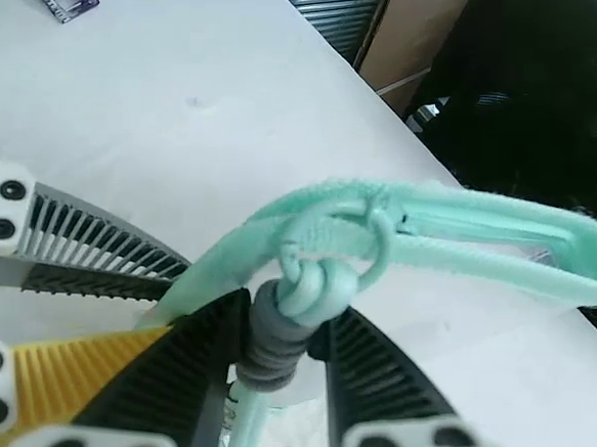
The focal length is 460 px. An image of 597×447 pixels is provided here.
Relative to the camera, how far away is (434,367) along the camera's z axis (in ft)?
1.15

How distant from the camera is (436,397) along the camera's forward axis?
0.290ft

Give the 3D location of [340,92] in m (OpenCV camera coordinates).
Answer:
(0.045, -0.142, 0.501)

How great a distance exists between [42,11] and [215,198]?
23.3 centimetres

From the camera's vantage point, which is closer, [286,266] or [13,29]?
[286,266]

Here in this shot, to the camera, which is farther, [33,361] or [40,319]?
[40,319]

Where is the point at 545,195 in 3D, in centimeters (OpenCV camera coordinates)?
(28.8, -3.2, 54.3)

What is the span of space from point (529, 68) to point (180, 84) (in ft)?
1.20

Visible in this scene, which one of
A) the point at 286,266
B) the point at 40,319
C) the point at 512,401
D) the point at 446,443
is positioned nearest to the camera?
the point at 446,443

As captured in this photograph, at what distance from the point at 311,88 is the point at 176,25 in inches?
5.83

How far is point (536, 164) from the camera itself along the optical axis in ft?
1.76

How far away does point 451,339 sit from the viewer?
37.3cm

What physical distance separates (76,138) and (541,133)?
471 mm

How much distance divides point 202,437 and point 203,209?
0.915 ft

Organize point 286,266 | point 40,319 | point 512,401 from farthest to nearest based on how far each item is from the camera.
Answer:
1. point 512,401
2. point 40,319
3. point 286,266

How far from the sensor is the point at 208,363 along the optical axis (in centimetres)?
10.0

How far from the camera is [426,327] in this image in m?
0.37

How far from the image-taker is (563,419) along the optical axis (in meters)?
0.37

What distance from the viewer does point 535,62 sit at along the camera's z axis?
49.1cm

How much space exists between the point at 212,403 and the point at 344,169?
1.177ft

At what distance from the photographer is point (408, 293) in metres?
0.38

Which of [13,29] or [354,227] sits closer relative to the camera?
[354,227]

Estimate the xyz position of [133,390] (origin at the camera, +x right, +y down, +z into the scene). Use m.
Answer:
(-0.031, 0.032, 0.088)
